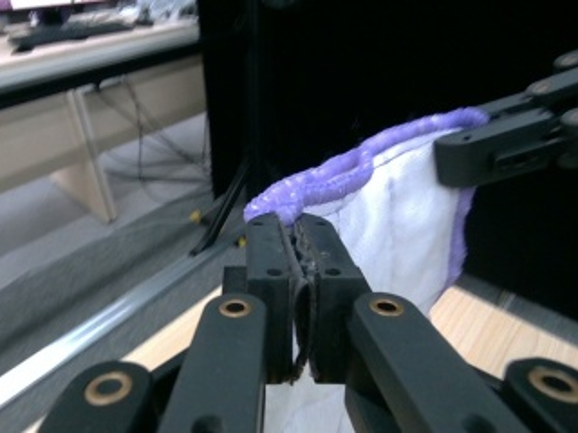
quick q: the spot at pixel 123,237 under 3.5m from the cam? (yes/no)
yes
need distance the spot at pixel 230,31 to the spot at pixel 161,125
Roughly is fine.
That's roughly 63cm.
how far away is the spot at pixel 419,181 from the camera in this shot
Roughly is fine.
16cm from the camera.
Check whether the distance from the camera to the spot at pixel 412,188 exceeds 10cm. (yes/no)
yes
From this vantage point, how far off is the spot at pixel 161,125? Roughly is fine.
Depth: 169cm.
